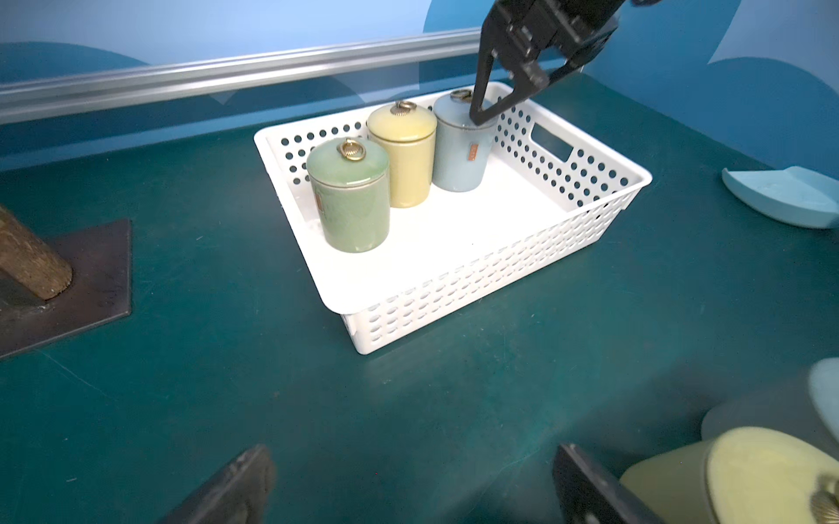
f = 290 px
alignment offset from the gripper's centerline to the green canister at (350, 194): Left: 0.058 meters and up: 0.035 meters.
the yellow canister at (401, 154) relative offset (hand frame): Left: 0.015 meters, up: 0.059 meters and forward: 0.275 meters.
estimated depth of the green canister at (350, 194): 0.261 meters.
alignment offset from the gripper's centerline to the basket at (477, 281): Right: 0.054 meters and down: 0.029 meters.
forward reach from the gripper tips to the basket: 0.167 meters.
